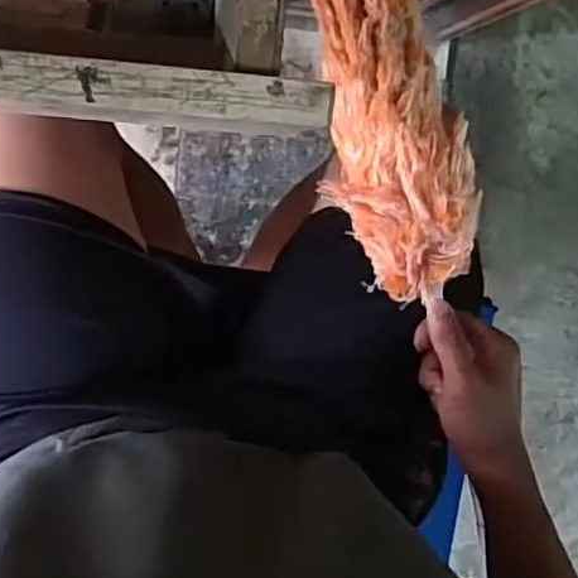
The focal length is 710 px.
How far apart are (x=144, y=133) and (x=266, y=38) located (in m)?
0.837

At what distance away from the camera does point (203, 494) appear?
371 mm

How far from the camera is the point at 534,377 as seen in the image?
1.290 meters

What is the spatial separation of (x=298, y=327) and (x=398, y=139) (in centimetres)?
21.0

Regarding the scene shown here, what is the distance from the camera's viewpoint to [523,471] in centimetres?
51.4

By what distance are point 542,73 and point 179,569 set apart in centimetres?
111.3

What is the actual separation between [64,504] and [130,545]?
0.161 ft

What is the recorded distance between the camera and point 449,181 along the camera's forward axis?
0.479m

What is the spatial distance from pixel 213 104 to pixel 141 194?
38.7 cm

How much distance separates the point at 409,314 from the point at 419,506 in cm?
15.2

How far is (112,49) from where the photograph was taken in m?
0.318

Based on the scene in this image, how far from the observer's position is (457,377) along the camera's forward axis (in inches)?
20.18

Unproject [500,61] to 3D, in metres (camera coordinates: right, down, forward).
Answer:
(0.333, -0.370, 1.156)

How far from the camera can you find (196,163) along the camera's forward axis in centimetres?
107.5

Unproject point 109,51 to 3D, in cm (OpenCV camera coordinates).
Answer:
(-8.5, -11.3, 31.7)

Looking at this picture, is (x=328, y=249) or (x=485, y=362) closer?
(x=485, y=362)

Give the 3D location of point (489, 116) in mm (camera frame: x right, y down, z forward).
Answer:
(324, -290, 1194)

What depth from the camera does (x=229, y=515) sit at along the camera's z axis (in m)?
0.351

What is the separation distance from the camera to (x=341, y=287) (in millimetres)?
602
